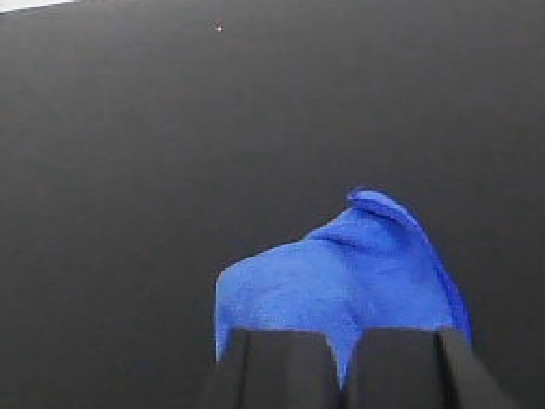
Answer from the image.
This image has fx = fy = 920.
what is the distance from camera to pixel (534, 183) minus the distance to the cloth @ (337, 274)
(in metres) -> 0.070 m
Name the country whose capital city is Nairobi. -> Kenya
From the camera, how far is pixel (239, 285)? (in metres) -> 0.373 m
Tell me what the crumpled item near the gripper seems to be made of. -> Soft fabric
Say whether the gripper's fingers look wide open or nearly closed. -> Nearly closed
Quick one: depth of pixel (147, 289)? (in metres) -> 0.427 m
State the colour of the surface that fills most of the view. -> The surface is a very dark grey, close to black.
Pixel (34, 283) is how far from the camera? (in metres) -> 0.450 m
